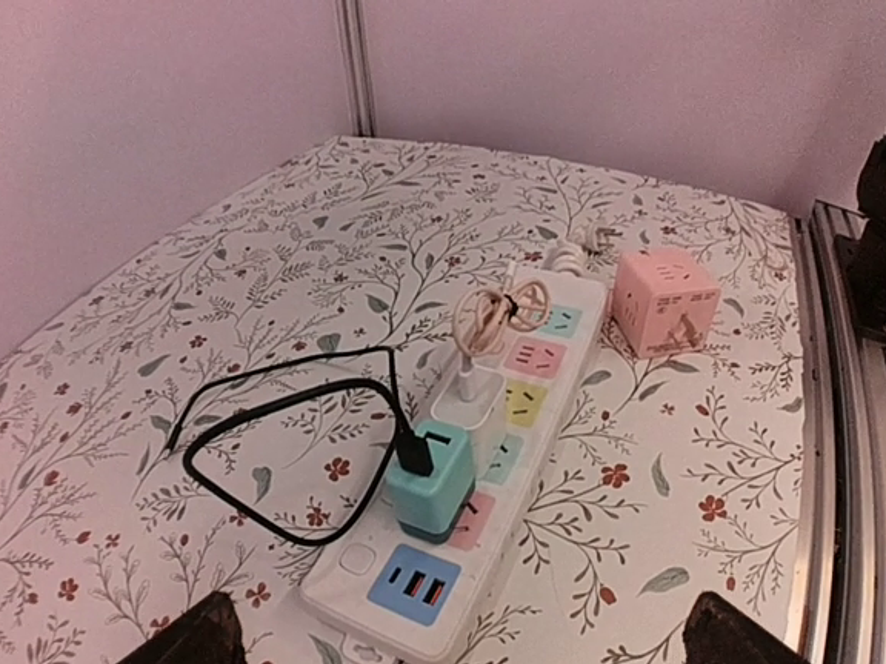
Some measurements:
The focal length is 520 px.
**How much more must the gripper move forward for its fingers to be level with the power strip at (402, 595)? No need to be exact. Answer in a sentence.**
In the pointing direction, the distance still to close between the jaws and the power strip at (402, 595) is 9 cm.

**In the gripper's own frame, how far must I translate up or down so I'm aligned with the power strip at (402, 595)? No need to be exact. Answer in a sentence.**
In the gripper frame, the vertical correction needed to align with the power strip at (402, 595) is 10 cm down.

